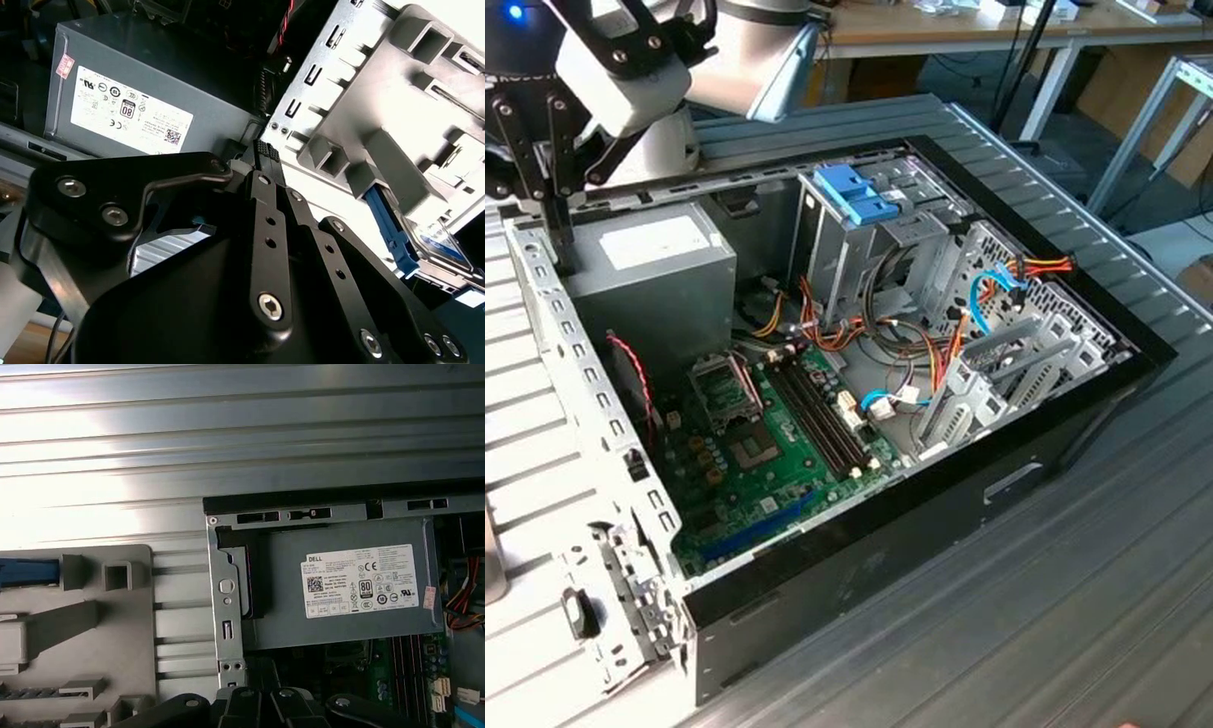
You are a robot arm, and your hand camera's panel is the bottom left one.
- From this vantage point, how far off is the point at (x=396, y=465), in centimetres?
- 38.7 centimetres.
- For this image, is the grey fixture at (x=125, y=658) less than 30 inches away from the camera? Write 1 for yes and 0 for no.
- 1
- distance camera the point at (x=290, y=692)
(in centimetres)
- 11.3 centimetres.
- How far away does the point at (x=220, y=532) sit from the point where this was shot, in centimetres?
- 20.6 centimetres.
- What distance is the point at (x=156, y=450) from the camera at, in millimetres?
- 378 millimetres.
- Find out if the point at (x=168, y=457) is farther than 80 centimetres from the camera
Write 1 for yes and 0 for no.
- 0
